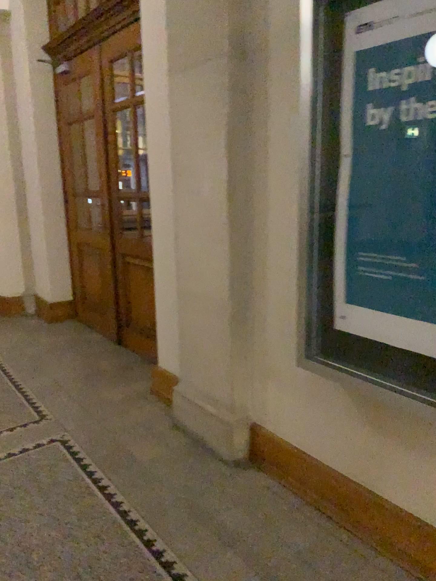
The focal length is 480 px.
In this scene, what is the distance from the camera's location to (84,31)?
13.5 ft

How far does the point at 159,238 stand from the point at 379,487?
1968 mm

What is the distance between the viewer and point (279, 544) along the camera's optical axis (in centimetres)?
204

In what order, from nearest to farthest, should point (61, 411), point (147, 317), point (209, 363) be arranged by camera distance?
1. point (209, 363)
2. point (61, 411)
3. point (147, 317)

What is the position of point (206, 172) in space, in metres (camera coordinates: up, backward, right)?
(0.57, -2.49, -0.05)

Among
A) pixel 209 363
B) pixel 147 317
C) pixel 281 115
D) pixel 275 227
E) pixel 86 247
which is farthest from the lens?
pixel 86 247

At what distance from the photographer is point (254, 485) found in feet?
7.99

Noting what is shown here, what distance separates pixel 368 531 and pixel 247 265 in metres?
1.29

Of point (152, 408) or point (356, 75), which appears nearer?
point (356, 75)

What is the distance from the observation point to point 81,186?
4801 millimetres

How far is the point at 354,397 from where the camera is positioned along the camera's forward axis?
2037 millimetres

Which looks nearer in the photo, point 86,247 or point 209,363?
point 209,363

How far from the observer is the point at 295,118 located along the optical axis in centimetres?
192

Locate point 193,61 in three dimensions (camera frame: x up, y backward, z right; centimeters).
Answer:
(112, -243, -12)

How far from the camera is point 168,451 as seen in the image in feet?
9.05

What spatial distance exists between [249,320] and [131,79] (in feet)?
7.84

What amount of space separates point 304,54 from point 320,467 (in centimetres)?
177

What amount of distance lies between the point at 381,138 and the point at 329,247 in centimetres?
46

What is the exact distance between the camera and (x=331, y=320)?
200 cm

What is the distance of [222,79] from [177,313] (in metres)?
1.44

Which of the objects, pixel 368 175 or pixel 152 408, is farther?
pixel 152 408

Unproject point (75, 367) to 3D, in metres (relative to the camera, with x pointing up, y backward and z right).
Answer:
(-0.69, -4.02, -1.18)

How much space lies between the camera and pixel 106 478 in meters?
2.51
